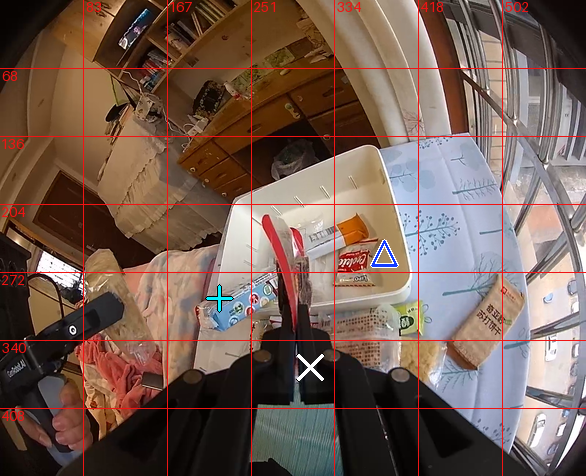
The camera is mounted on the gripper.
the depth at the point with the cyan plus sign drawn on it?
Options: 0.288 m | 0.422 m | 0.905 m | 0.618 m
0.288 m
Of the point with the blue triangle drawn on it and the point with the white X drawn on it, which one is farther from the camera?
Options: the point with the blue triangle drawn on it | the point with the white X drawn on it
the point with the blue triangle drawn on it
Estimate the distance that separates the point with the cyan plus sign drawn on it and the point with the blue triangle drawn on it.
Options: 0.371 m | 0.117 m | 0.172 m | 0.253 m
0.253 m
